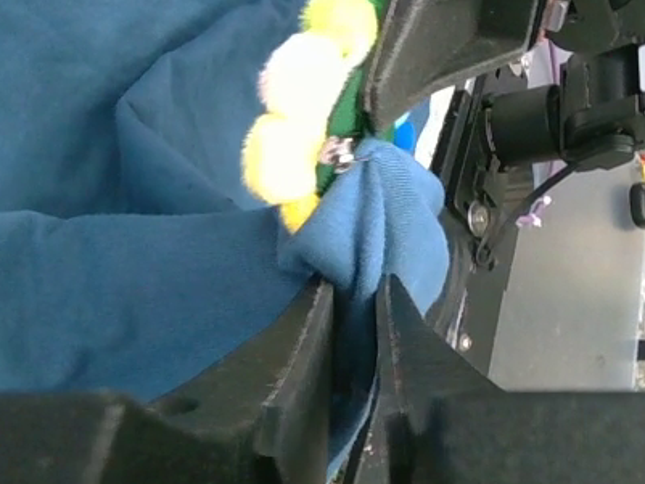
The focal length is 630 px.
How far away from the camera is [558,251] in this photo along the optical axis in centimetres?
63.3

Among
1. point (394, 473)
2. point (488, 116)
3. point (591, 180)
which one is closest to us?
point (394, 473)

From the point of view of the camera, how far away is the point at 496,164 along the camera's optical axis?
0.516m

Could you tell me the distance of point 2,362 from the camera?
0.692ft

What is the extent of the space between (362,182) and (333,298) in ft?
0.086

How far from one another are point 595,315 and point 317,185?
25.84 inches

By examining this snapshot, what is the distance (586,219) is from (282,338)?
2.234 feet

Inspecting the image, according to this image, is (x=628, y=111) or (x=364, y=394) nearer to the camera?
(x=364, y=394)

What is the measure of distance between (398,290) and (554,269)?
0.540m

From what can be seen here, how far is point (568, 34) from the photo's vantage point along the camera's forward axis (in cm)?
28.5

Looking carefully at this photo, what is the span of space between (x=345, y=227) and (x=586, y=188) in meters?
0.659

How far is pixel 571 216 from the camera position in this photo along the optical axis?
67.0 centimetres

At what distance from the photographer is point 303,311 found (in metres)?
0.117

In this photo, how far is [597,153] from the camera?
44.1 centimetres

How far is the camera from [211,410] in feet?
0.242

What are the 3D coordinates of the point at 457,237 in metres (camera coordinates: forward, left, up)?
(0.476, -0.104, 0.004)

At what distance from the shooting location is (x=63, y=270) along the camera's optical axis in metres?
0.222

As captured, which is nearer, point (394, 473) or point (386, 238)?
point (394, 473)

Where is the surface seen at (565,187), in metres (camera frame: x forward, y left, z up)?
(0.664, -0.265, 0.059)

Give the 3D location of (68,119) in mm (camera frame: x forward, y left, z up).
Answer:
(252, 98, 48)

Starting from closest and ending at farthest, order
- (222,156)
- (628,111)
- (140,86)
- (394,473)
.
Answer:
(394,473), (140,86), (222,156), (628,111)

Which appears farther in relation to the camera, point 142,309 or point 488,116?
point 488,116

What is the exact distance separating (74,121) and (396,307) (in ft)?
0.607
